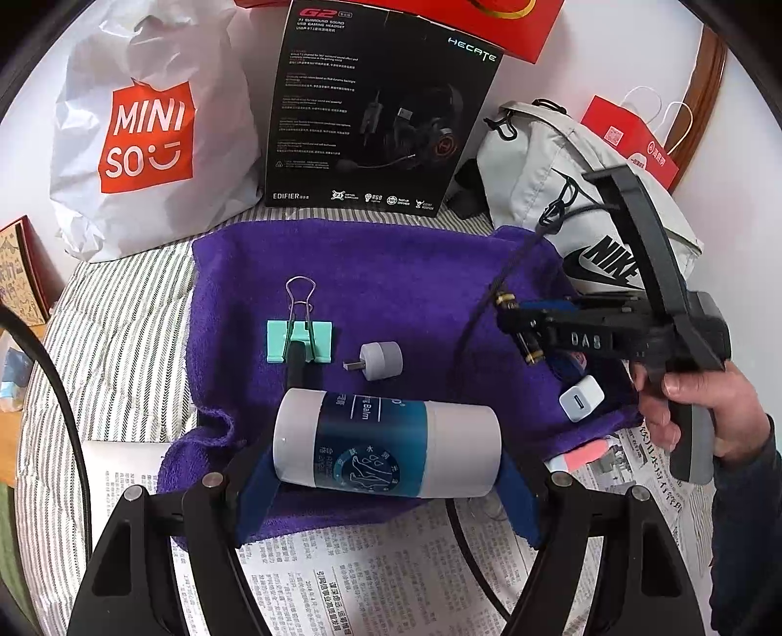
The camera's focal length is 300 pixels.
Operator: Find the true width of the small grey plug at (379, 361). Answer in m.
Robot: 0.024 m.
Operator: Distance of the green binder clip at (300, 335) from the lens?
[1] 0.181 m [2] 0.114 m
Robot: [1] 0.181 m
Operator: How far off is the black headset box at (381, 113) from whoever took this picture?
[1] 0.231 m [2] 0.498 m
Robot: [1] 0.231 m
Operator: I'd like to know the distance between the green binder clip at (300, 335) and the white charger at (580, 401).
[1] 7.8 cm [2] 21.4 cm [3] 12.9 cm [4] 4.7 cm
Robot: [2] 21.4 cm
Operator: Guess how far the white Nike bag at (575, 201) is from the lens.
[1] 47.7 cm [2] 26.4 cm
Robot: [2] 26.4 cm
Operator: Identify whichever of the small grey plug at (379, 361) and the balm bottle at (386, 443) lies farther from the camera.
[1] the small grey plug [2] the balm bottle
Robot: [1] the small grey plug
